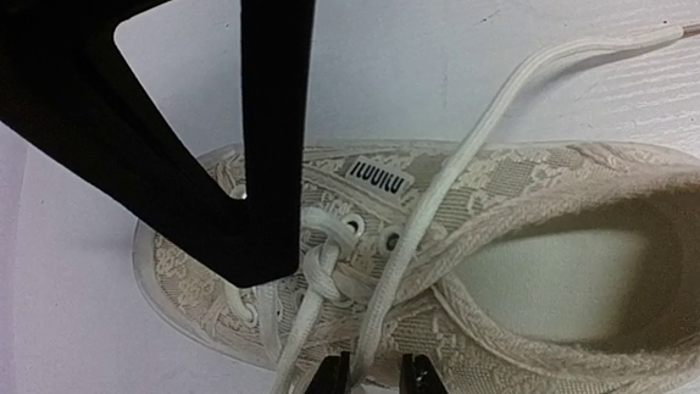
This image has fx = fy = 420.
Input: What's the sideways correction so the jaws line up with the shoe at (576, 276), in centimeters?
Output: Just about 5.4 centimeters right.
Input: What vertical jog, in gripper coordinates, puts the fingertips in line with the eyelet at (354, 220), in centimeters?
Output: Shift 2.2 centimeters up.
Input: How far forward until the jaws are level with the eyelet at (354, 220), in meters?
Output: 0.034 meters or so.
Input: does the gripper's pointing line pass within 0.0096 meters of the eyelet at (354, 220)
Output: no
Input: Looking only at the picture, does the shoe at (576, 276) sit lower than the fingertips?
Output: No.
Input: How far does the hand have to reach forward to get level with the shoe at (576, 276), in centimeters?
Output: Approx. 1.7 centimeters.
